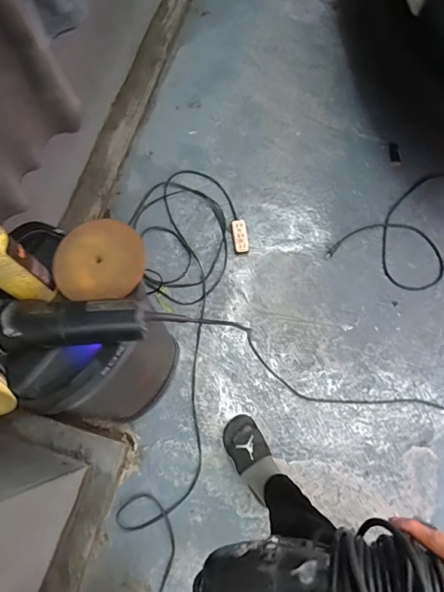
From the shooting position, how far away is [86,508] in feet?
3.269

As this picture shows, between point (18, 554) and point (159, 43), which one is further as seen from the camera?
point (159, 43)

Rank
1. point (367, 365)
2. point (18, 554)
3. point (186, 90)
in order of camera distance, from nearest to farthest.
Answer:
point (18, 554), point (367, 365), point (186, 90)

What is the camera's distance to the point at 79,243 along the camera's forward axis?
648mm

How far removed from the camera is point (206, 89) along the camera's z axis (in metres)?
1.361

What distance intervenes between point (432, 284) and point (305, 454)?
0.636m

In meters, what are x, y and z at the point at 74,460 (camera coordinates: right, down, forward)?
(-0.363, 0.406, 1.009)

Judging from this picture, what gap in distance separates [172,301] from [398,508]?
0.828 m

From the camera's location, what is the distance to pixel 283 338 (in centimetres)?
119.3

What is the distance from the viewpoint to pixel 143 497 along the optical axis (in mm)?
1058

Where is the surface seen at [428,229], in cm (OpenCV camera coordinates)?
(64.6, -20.9, 128.3)

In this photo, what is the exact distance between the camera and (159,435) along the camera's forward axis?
110.6 cm

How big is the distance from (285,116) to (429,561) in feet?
4.298

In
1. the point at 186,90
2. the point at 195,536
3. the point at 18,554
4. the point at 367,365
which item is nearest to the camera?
the point at 18,554

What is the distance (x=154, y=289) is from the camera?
1.197m

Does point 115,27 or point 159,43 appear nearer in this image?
point 115,27

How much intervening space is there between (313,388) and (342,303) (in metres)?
0.271

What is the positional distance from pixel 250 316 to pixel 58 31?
0.837 metres

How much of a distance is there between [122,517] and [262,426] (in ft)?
1.398

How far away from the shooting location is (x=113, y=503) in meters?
1.039

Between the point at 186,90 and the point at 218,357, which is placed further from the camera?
the point at 186,90

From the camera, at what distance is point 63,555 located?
3.087ft

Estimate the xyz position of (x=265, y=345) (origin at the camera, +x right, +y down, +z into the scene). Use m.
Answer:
(0.126, 0.145, 1.191)
